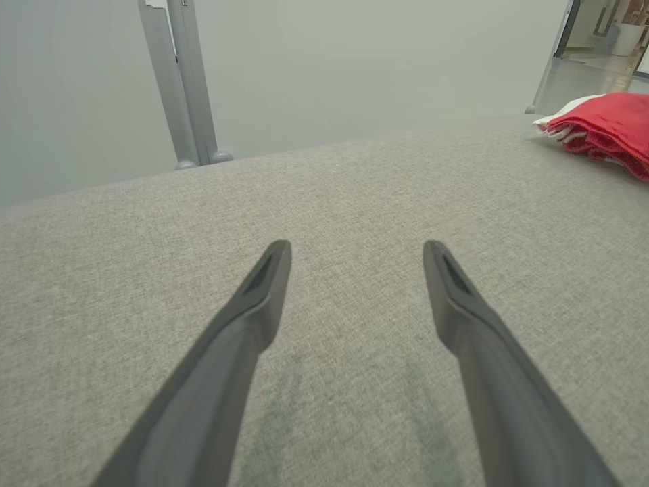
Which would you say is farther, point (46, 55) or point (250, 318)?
point (46, 55)

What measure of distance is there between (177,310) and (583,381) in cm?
17.9

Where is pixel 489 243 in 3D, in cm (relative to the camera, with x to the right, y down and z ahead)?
(10.3, 0.0, 20.1)

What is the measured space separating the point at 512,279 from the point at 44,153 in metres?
0.609

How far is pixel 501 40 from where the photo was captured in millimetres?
776

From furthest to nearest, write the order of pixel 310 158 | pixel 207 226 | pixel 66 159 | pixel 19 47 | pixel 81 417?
pixel 66 159, pixel 19 47, pixel 310 158, pixel 207 226, pixel 81 417

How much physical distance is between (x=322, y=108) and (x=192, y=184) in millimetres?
476

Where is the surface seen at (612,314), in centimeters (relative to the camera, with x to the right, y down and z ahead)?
(14.8, 3.7, 15.8)

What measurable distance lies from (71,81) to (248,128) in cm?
26.7

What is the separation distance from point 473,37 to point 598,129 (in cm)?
58.5

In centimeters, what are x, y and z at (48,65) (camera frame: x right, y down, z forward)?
(-36.2, -23.3, 43.0)

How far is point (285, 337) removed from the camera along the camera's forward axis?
14.4 centimetres

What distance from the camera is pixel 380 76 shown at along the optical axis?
2.260 feet

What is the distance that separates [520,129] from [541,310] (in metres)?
0.341

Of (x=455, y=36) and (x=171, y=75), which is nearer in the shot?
(x=171, y=75)

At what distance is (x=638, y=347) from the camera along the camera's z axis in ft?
0.472

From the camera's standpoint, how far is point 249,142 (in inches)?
25.18

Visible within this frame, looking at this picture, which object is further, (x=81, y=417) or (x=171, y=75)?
(x=171, y=75)

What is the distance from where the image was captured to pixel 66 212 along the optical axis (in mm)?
229

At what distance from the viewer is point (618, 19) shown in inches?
111.86

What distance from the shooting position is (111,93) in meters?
0.481

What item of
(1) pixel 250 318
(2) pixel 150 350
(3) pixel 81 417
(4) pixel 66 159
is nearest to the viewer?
(1) pixel 250 318

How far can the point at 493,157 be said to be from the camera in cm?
31.8
